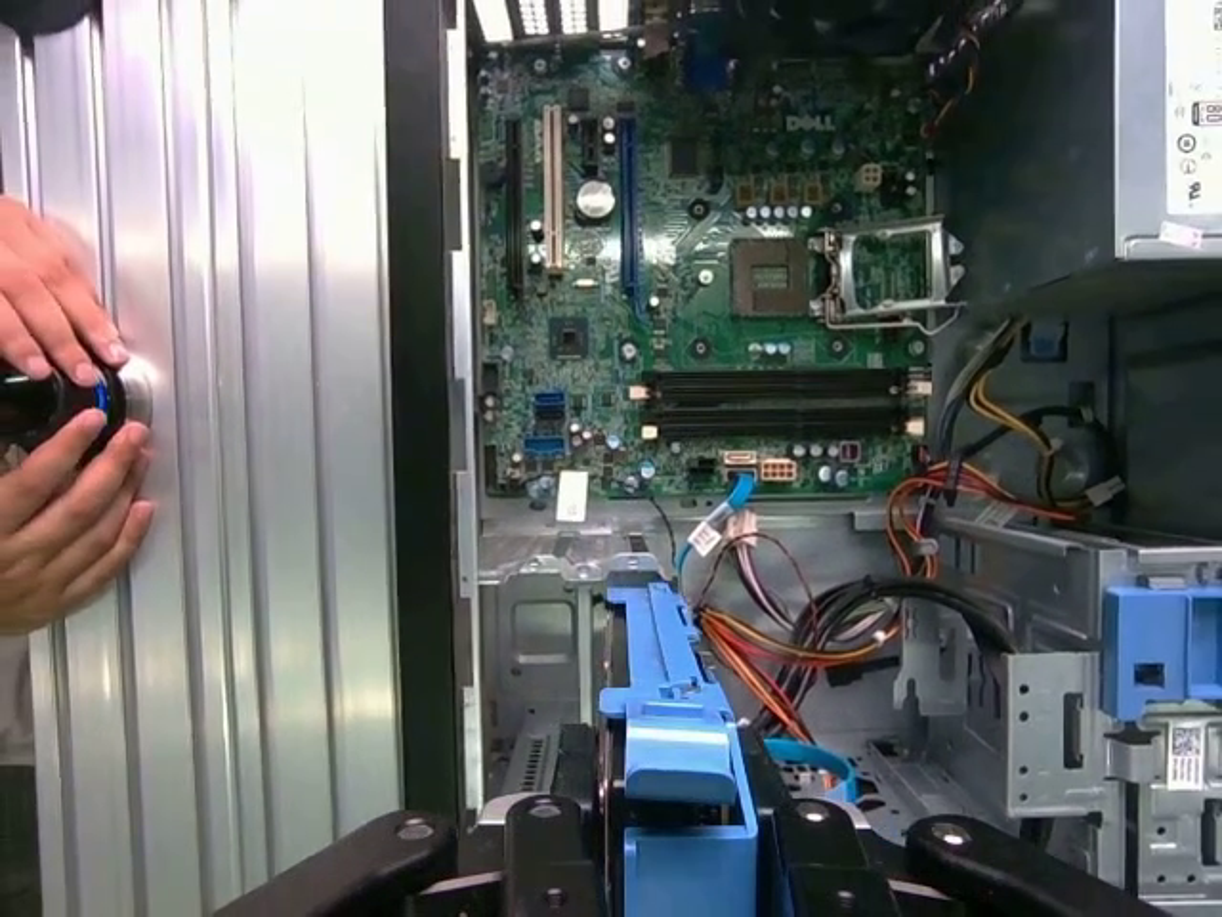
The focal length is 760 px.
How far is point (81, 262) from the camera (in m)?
0.426
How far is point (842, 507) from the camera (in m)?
0.430
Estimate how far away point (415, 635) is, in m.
0.261
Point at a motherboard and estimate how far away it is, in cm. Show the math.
Pixel: (676, 342)
Edges: (703, 73), (703, 493)
Span in pixels = 493 - 73 = 420 px
True span ≈ 23.0 cm
Distance from the camera = focal length · true span / span in pixels = 760 · 23.0 / 420 = 41.6 cm
